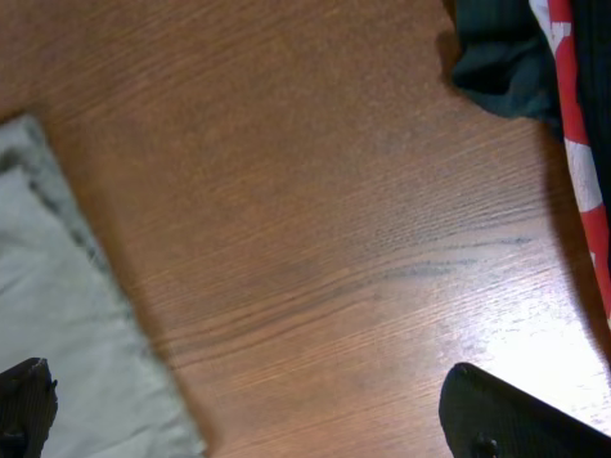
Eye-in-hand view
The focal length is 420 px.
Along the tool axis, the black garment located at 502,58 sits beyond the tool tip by 170 millimetres.
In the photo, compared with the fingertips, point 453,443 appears lower.
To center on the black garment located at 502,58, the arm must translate right.
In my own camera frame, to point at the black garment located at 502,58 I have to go up.
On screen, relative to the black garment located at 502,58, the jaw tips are lower.
